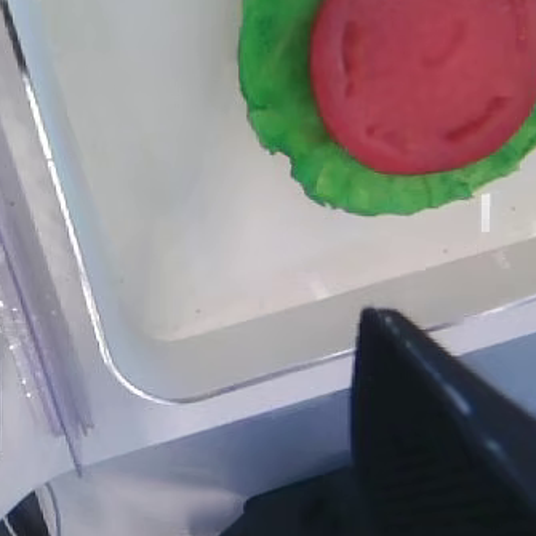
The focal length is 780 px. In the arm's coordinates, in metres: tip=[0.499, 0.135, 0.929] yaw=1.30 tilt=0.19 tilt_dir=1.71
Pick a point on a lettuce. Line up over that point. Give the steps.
Lettuce: at (284, 18)
Going straight down, the gripper lands at: (94, 113)
Error right in the image ~ 0.057 m
Error up in the image ~ 0.033 m
Image right, in the arm's axes = (cos(yaw), sin(yaw)) = (cos(1.30), sin(1.30)) = (0.267, 0.964)
Image up, in the arm's axes = (-sin(yaw), cos(yaw)) = (-0.964, 0.267)
Move = error right * image right + error up * image up = 0.057 * (0.267, 0.964) + 0.033 * (-0.964, 0.267) = (-0.017, 0.064) m
Target = tip + move = (0.499, 0.135) + (-0.017, 0.064) = (0.482, 0.199) m
Distance to move = sqrt((-0.017)**2 + 0.064**2) = 0.066 m
Lined up before moving (within 0.02 m)? 0.066 >= 0.02, so no
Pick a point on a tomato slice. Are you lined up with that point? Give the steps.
Tomato slice: at (436, 32)
Going straight down, the gripper lands at: (94, 113)
Error right in the image ~ 0.102 m
Error up in the image ~ 0.027 m
Image right, in the arm's axes = (cos(yaw), sin(yaw)) = (cos(1.30), sin(1.30)) = (0.267, 0.964)
Image up, in the arm's axes = (-sin(yaw), cos(yaw)) = (-0.964, 0.267)
Move = error right * image right + error up * image up = 0.102 * (0.267, 0.964) + 0.027 * (-0.964, 0.267) = (0.001, 0.106) m
Target = tip + move = (0.499, 0.135) + (0.001, 0.106) = (0.500, 0.241) m
Distance to move = sqrt(0.001**2 + 0.106**2) = 0.106 m
Lined up (within 0.02 m)? 0.106 >= 0.02, so no
